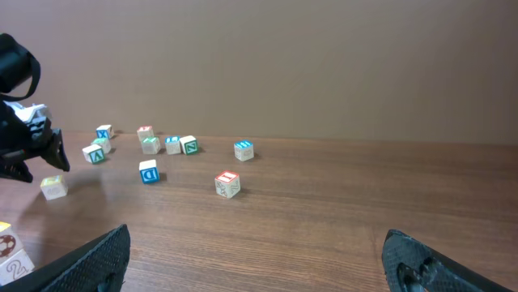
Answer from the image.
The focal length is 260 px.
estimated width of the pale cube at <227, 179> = 4 centimeters
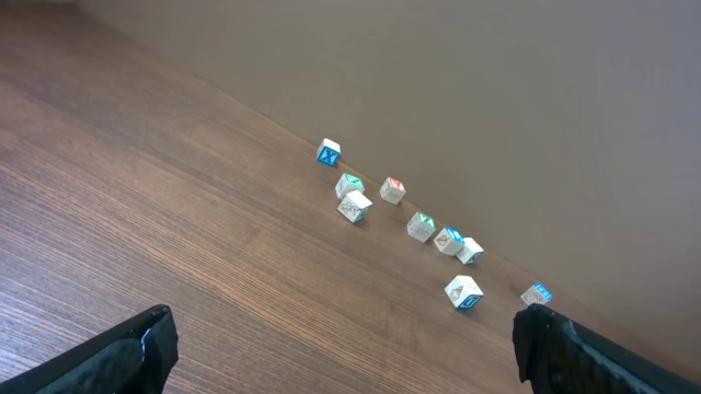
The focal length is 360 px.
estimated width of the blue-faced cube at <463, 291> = 4 centimeters
